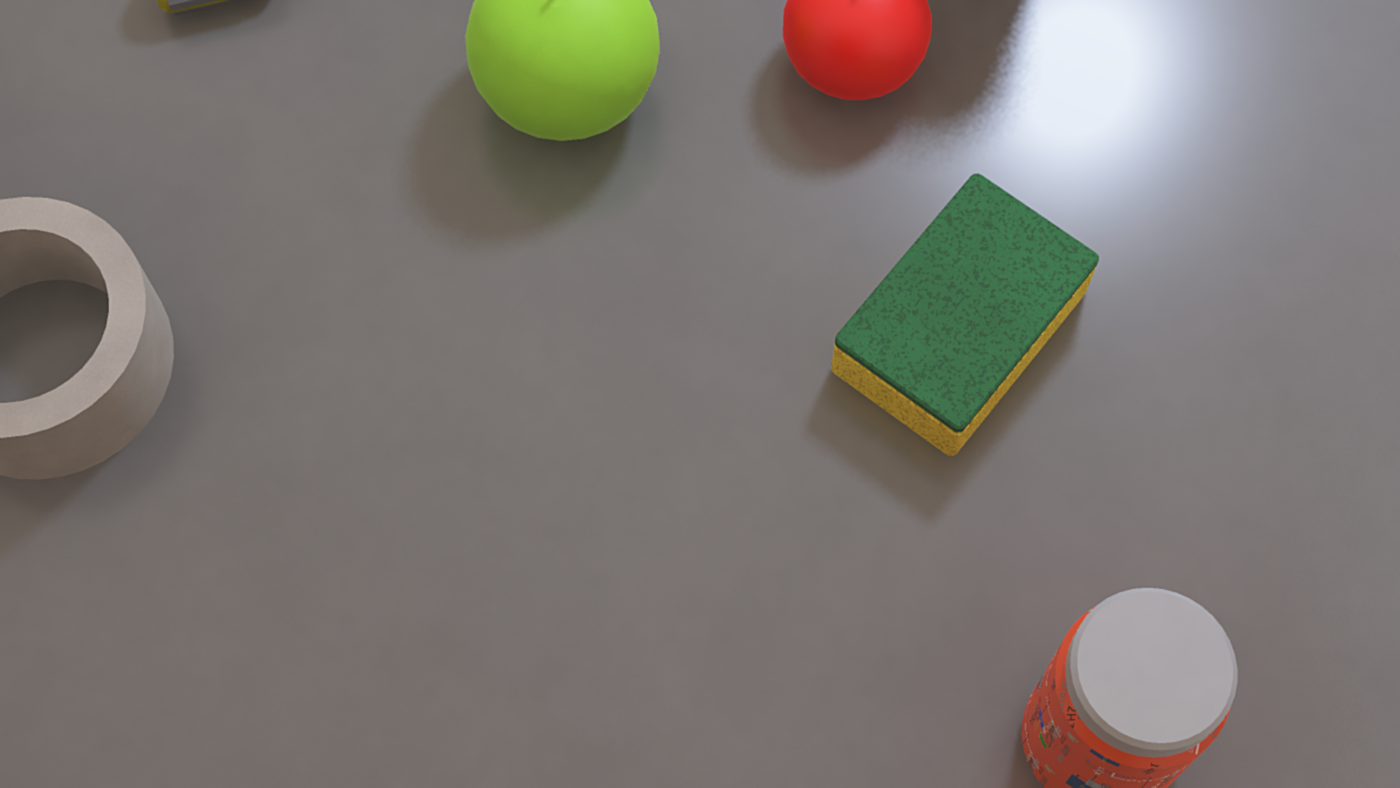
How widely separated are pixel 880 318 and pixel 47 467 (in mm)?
343

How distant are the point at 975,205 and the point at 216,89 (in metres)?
0.34

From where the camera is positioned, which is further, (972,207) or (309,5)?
(309,5)

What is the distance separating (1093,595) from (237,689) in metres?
0.34

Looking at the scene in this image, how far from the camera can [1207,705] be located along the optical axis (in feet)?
2.35

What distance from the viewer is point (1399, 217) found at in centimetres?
90.8

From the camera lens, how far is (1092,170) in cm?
91.7

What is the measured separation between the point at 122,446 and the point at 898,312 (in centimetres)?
32.3

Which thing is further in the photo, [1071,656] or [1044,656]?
[1044,656]

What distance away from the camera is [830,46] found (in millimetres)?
884

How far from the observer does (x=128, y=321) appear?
838 millimetres

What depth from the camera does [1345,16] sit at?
0.95 m

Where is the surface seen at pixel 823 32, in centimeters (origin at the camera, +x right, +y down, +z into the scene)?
(5.2, -15.2, 88.4)

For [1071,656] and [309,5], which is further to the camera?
[309,5]

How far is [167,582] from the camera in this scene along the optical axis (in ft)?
2.78

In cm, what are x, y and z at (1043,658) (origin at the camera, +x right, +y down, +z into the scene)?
(13.6, 10.5, 83.5)

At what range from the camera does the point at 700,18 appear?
0.95 meters
